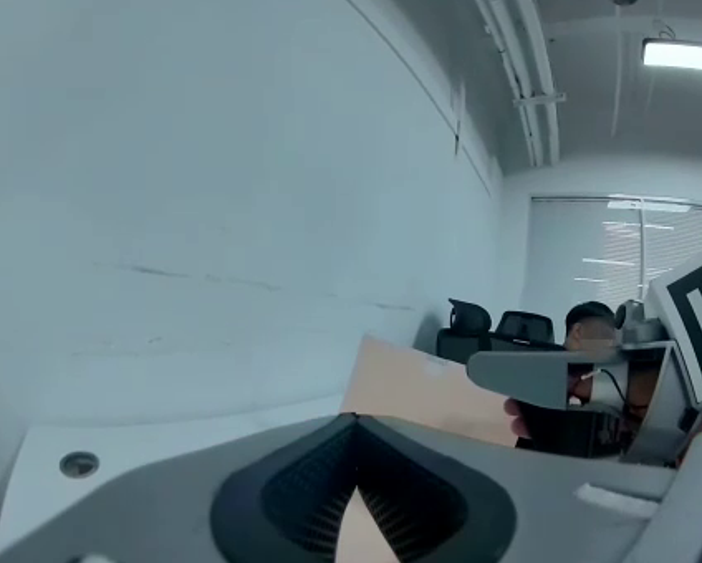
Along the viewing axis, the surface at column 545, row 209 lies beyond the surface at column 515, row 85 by 0.757 m.
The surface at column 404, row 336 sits 1.066 m from the camera.
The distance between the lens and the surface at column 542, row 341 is 1.098 m.
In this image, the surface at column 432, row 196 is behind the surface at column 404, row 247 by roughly 0.154 m.
